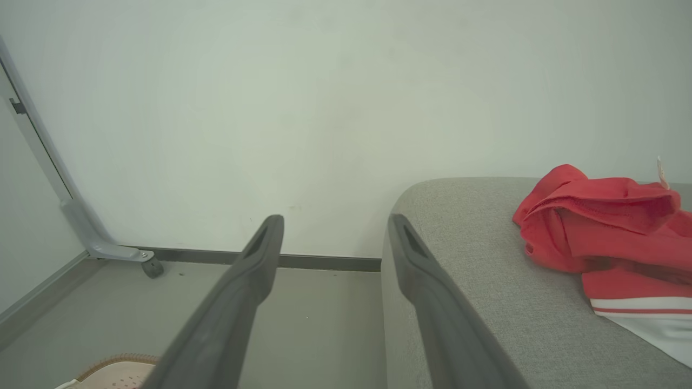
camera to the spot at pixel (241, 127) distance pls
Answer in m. 0.586 m
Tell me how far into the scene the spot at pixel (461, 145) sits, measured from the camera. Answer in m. 0.552 m
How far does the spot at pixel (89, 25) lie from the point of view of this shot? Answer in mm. 506 mm
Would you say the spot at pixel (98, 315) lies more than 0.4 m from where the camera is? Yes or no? Yes
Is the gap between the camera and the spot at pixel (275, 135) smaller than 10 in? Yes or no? No
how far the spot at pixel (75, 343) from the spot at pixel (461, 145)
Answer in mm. 993 mm
